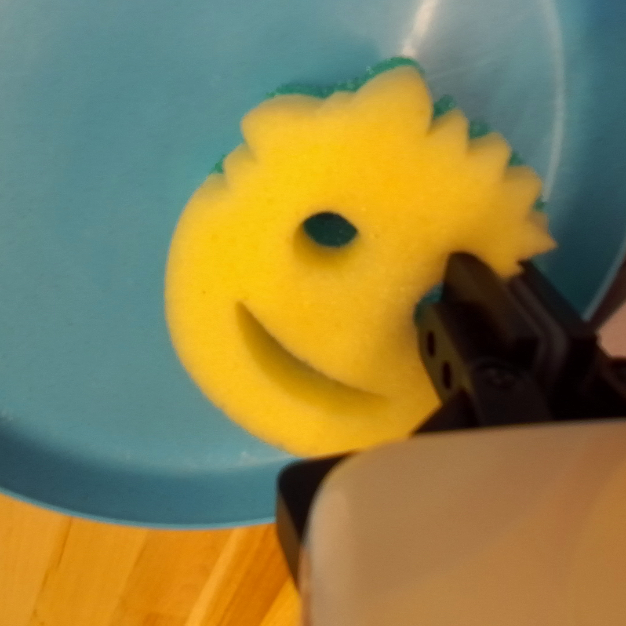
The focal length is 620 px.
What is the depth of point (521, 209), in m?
0.141
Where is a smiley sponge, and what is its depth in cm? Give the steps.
Position in the image: (360, 190)
Opposite edges: (228, 416), (451, 108)
Span in the image = √((451 - 228)² + (416 - 108)²) = 380 px
Physical span ≈ 9.4 cm
Depth = focal length · physical span / span in the image = 620 · 9.4 / 380 = 15.3 cm
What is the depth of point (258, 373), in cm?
16.2
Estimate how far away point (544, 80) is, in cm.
17.8
